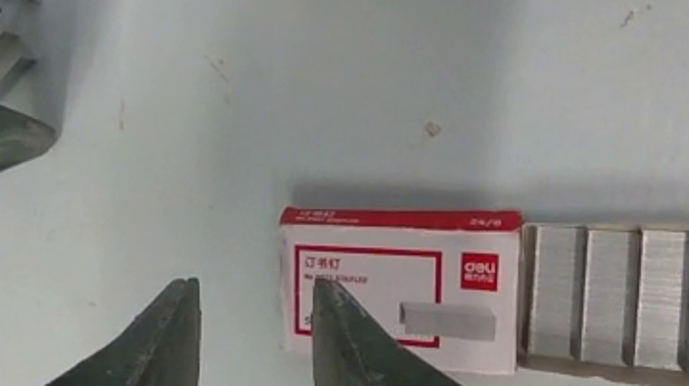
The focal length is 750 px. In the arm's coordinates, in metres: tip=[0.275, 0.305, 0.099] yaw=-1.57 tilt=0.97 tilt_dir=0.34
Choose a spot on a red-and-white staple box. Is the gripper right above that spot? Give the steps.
Red-and-white staple box: pixel (405, 306)
Going straight down, the gripper lands at: (362, 274)
Error right in the image ≈ 0.012 m
Error up in the image ≈ -0.008 m
Image right, in the arm's axes = (cos(yaw), sin(yaw)) = (cos(-1.57), sin(-1.57)) = (0.001, -1.000)
Image up, in the arm's axes = (-sin(yaw), cos(yaw)) = (1.000, 0.001)
Move = error right × image right + error up × image up = 0.012 × (0.001, -1.000) + (-0.008) × (1.000, 0.001) = (-0.008, -0.012) m
New position = tip + move = (0.275, 0.305) + (-0.008, -0.012) = (0.267, 0.293) m
Length of the move = √((-0.008)² + (-0.012)²) = 0.014 m
Lined up (within 0.02 m)? 0.014 < 0.02, so yes
